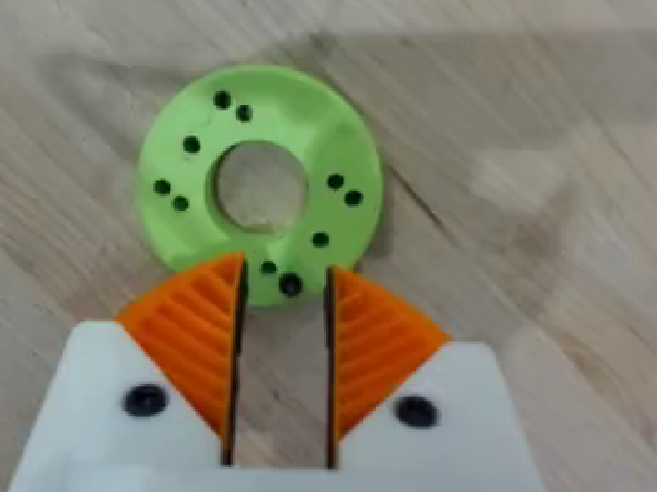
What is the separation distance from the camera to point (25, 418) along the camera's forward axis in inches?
9.98

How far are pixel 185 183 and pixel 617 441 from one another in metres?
0.20

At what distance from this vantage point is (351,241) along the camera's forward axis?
0.727ft

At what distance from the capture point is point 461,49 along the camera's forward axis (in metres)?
0.23

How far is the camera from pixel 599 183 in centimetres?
24.0

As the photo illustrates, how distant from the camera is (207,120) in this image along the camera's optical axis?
0.21 meters

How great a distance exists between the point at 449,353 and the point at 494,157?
11.8 centimetres

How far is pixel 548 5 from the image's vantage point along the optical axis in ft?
0.74

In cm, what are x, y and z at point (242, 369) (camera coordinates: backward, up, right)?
(-25.1, -5.2, -3.6)

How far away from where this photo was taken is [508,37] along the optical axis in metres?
0.23

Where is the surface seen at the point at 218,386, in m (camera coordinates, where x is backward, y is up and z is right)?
(-0.127, -0.030, -0.023)

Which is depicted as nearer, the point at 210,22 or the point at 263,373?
the point at 210,22

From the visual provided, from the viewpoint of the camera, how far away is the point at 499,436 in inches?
4.61

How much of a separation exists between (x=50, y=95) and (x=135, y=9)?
4.6cm

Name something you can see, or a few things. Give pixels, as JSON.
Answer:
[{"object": "bright green plastic ring-shaped disc", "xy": [256, 183]}]

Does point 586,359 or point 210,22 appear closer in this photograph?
point 210,22

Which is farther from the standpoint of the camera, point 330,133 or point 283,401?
point 283,401

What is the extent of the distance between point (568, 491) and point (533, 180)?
134 mm
